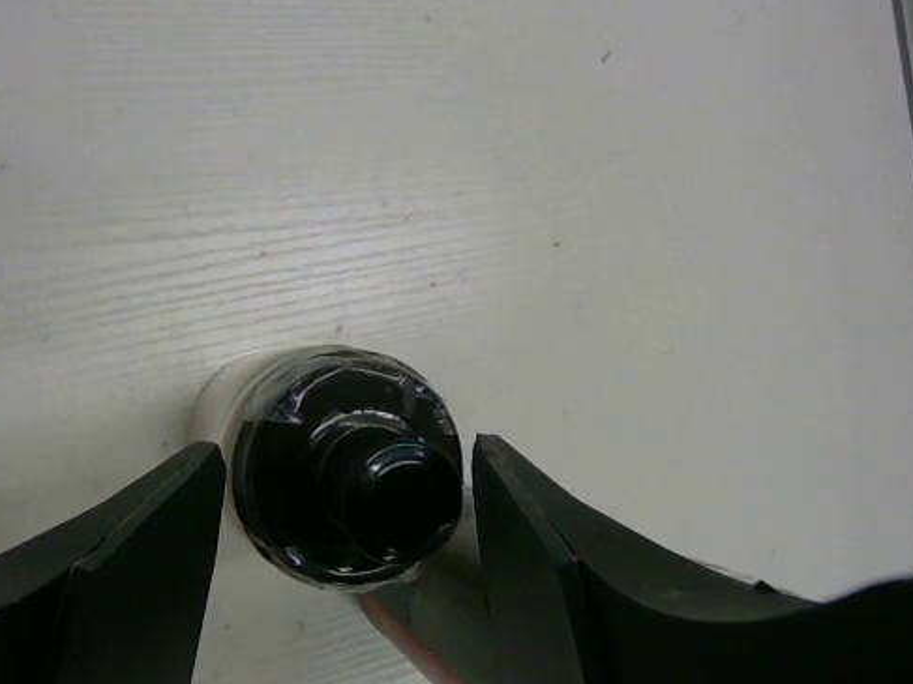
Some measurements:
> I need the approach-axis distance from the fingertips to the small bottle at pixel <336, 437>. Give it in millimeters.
8 millimeters
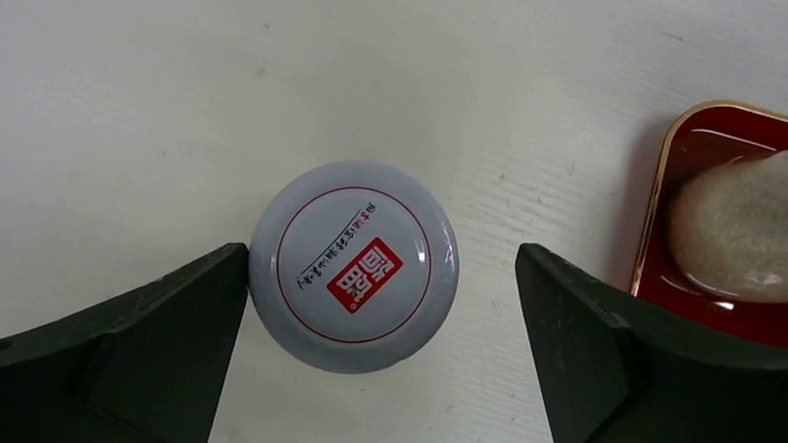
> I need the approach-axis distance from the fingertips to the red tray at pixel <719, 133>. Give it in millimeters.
96 millimeters
